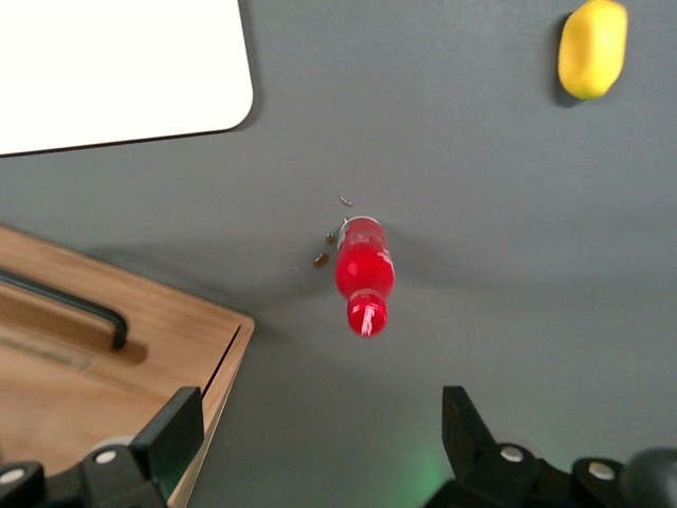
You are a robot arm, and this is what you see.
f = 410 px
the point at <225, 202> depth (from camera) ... 438 mm
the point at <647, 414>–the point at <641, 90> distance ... 417 mm
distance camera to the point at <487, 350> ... 504 mm
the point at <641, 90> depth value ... 400 mm
